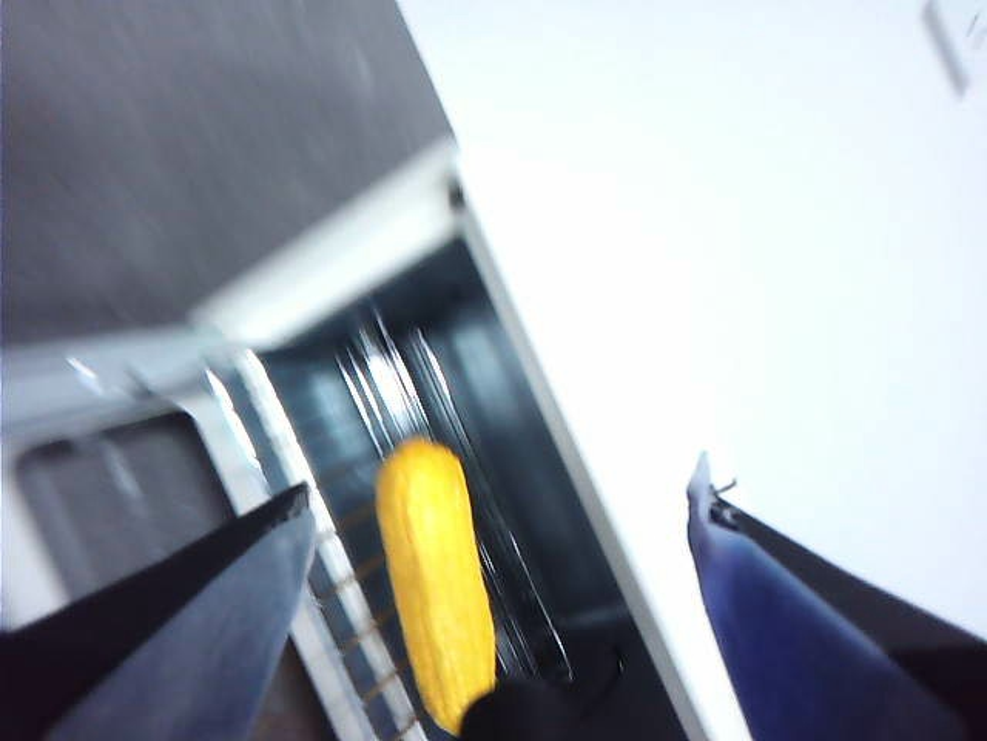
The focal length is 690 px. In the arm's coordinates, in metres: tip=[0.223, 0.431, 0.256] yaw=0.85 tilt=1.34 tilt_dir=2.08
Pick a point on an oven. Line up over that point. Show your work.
Oven: at (340, 247)
Going straight down, the gripper lands: left of the image
Offset right in the image ≈ 0.018 m
Offset up in the image ≈ 0.186 m
Image right, in the arm's axes = (cos(yaw), sin(yaw)) = (cos(0.85), sin(0.85)) = (0.660, 0.751)
Image up, in the arm's axes = (-sin(yaw), cos(yaw)) = (-0.751, 0.660)
Move = offset right × image right + offset up × image up = 0.018 × (0.660, 0.751) + 0.186 × (-0.751, 0.660) = (-0.128, 0.136) m
New position = tip + move = (0.223, 0.431) + (-0.128, 0.136) = (0.095, 0.567) m
Length of the move = √((-0.128)² + 0.136²) = 0.187 m
Lined up to begin with (within 0.02 m)? 0.187 ≥ 0.02, so no
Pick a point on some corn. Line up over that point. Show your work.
Corn: at (434, 571)
Going straight down, the gripper lands: left of the image
Offset right in the image ≈ 0.126 m
Offset up in the image ≈ 0.082 m
Image right, in the arm's axes = (cos(yaw), sin(yaw)) = (cos(0.85), sin(0.85)) = (0.660, 0.751)
Image up, in the arm's axes = (-sin(yaw), cos(yaw)) = (-0.751, 0.660)
Move = offset right × image right + offset up × image up = 0.126 × (0.660, 0.751) + 0.082 × (-0.751, 0.660) = (0.022, 0.149) m
New position = tip + move = (0.223, 0.431) + (0.022, 0.149) = (0.245, 0.580) m
Length of the move = √(0.022² + 0.149²) = 0.151 m
Lined up to begin with (within 0.02 m)? 0.151 ≥ 0.02, so no
